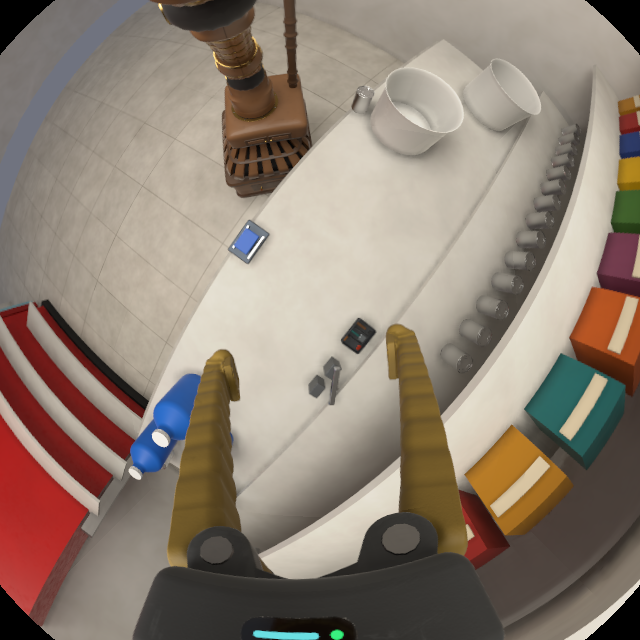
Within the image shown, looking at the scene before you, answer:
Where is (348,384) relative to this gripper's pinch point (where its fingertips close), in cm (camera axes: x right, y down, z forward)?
(12.0, 21.8, 72.5)

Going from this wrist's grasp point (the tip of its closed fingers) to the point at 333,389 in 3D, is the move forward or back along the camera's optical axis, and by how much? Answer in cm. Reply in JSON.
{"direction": "forward", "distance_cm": 69.6}

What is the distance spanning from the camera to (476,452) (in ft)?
1.566

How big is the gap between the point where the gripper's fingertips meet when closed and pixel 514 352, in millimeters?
460

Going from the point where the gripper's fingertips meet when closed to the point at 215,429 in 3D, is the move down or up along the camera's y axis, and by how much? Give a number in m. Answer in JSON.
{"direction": "down", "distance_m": 0.018}

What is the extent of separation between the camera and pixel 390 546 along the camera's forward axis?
1.52 inches

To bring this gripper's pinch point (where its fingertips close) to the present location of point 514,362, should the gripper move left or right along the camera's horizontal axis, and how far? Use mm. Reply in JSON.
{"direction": "right", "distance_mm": 429}

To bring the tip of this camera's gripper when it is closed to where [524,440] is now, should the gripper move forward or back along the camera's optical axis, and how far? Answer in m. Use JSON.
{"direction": "forward", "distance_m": 0.176}

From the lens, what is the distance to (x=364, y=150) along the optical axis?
812 mm

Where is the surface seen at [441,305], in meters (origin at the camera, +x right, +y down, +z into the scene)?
(0.478, -0.057, 0.905)

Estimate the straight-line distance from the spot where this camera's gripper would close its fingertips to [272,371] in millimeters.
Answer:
809

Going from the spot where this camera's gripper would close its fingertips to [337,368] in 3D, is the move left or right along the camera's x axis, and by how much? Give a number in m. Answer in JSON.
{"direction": "right", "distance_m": 0.073}

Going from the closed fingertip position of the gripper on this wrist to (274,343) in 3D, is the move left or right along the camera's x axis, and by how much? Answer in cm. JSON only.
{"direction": "left", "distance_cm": 17.0}

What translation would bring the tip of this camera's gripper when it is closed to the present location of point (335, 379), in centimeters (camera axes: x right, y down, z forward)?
(6.6, 18.6, 68.3)

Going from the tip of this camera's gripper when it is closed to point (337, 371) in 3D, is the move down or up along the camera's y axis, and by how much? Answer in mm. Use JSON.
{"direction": "down", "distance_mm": 154}

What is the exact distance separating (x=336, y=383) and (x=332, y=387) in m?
0.022

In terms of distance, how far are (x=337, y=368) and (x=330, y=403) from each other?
0.518 feet

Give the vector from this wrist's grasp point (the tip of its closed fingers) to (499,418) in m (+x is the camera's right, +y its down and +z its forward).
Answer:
(0.435, 0.199, 0.226)

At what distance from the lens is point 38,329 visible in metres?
1.163

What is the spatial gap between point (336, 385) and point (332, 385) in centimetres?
1.5
